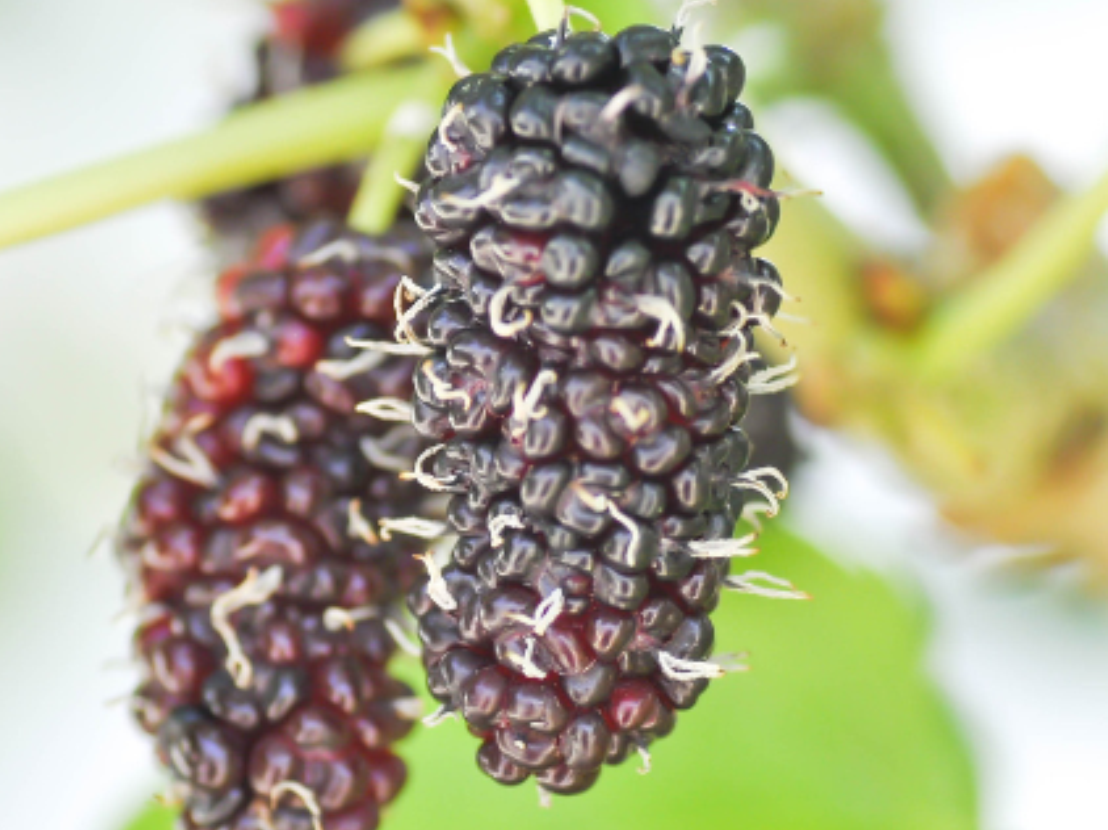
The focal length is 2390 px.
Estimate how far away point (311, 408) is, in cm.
10.2
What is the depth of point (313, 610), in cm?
10.0
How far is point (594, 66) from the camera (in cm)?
8.4
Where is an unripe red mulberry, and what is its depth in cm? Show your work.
Location: (589, 390)
Edges: (557, 789), (615, 38)
Size in pixels = √((615 − 557)² + (789 − 38)²) = 753 px
True size ≈ 2.7 cm
Distance from the camera = focal length × true size ÷ size in pixels = 2390 × 2.7 ÷ 753 = 8.6 cm
